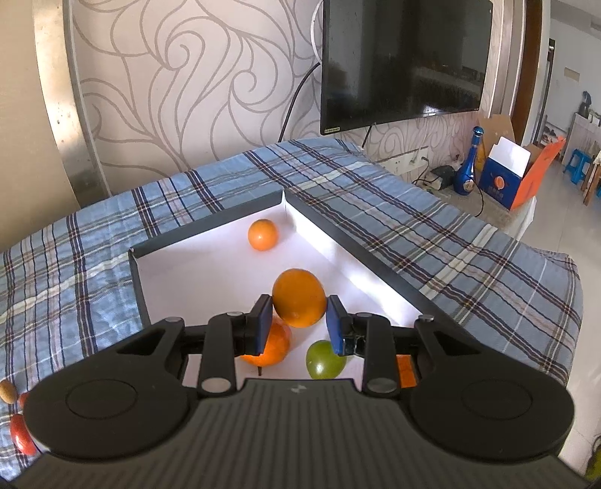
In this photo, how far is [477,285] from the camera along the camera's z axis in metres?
0.232

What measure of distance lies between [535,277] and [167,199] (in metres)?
0.469

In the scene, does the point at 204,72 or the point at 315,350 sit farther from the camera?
the point at 204,72

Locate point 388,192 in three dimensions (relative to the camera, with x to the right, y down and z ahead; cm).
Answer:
(12.2, -6.1, 37.0)

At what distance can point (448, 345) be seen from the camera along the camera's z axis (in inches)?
3.13

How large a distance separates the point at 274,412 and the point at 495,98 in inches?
73.80

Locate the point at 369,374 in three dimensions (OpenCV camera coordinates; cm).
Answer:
(1.8, 3.6, 6.6)

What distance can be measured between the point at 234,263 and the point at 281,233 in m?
0.060

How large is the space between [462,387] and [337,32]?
587 millimetres

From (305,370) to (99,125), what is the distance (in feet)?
1.619

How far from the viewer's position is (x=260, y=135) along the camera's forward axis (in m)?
0.588

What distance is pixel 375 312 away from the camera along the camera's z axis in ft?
0.719

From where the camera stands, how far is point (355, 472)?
36 mm

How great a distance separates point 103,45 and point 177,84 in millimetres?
168

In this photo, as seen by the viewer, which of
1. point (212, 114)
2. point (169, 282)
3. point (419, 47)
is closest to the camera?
point (169, 282)

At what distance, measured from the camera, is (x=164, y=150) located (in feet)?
1.570

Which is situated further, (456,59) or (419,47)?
(456,59)

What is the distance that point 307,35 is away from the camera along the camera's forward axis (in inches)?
19.75

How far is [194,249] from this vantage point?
0.261 metres

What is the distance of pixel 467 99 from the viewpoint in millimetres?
881

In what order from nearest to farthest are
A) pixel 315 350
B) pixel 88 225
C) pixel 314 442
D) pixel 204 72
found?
pixel 314 442 → pixel 315 350 → pixel 88 225 → pixel 204 72

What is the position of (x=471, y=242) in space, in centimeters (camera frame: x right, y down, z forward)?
(20.4, 0.7, 28.9)

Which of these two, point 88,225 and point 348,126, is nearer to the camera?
point 88,225
